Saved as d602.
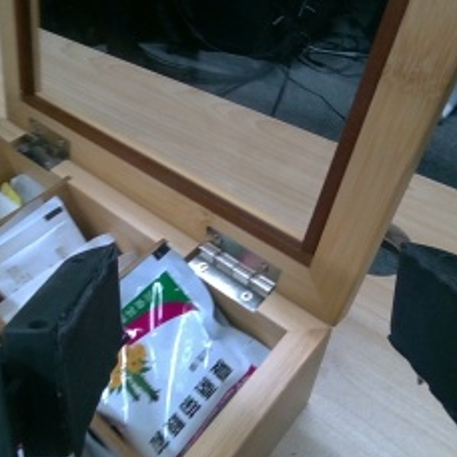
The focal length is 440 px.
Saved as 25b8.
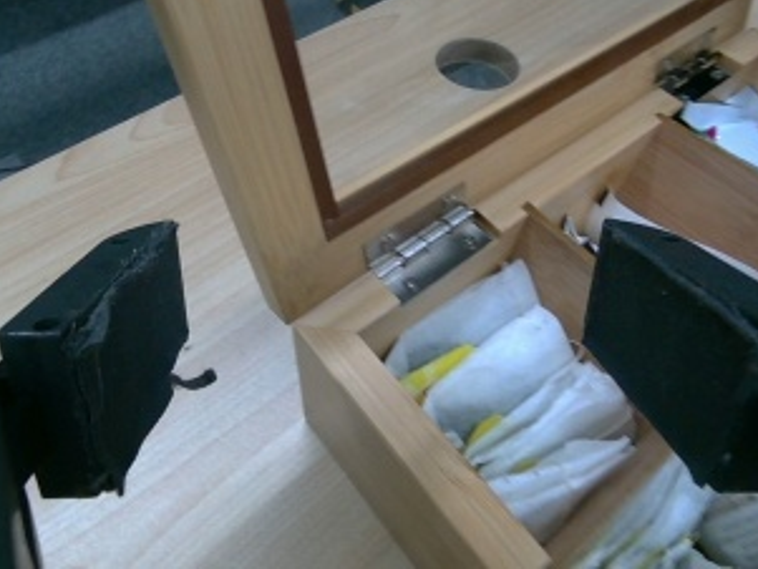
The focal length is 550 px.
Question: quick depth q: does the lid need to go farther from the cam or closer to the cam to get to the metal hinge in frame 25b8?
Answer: Closer.

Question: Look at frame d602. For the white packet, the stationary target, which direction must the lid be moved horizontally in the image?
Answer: Left.

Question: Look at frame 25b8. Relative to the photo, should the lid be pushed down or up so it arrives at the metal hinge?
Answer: Down.

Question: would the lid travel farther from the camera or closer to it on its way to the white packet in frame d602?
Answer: Closer.

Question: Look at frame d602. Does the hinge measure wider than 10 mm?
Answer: Yes.

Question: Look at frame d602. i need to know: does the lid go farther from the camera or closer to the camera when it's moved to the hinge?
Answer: Closer.

